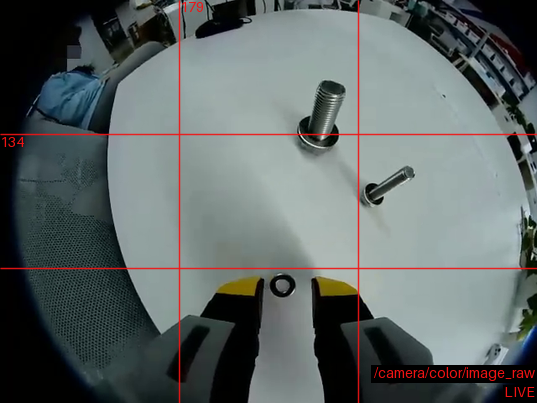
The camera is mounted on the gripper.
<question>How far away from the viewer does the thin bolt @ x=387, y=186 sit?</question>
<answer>11.2cm</answer>
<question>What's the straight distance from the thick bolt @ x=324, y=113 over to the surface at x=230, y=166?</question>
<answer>9.1cm</answer>
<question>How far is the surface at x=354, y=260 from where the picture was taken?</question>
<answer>13.2cm</answer>
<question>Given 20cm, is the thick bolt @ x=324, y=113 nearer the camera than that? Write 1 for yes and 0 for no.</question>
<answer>1</answer>
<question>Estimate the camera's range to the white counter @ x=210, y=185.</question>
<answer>14.6cm</answer>
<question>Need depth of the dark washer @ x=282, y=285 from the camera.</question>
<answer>12.6cm</answer>
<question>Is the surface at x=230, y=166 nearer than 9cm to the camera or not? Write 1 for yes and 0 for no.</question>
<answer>0</answer>
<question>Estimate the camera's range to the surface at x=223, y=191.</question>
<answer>14.5cm</answer>
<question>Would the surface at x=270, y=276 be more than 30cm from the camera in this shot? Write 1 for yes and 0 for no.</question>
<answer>0</answer>
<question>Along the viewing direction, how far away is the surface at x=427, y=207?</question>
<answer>14.5cm</answer>
